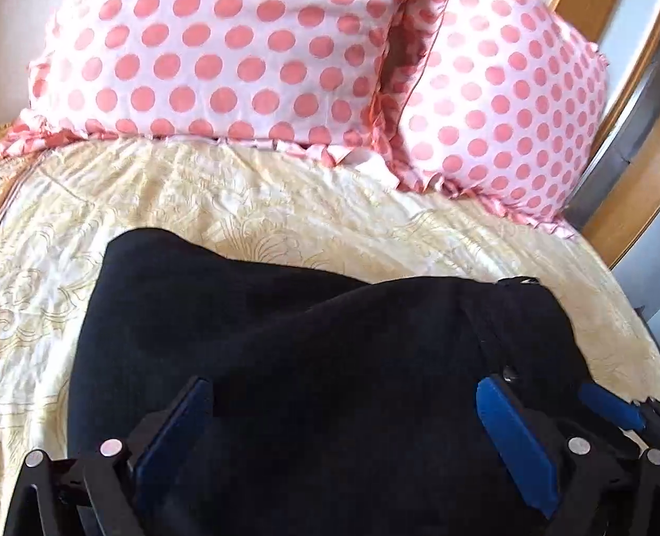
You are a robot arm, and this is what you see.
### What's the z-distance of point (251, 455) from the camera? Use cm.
10.7 centimeters

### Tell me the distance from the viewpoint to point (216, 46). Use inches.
10.1 inches

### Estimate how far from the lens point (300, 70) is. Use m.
0.299 meters

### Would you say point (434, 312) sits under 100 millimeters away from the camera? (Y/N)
N

